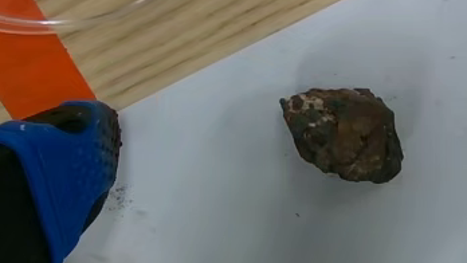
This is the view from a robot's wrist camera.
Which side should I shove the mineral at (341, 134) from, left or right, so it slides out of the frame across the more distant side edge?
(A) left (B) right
(B)
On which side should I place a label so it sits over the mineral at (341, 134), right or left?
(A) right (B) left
(A)
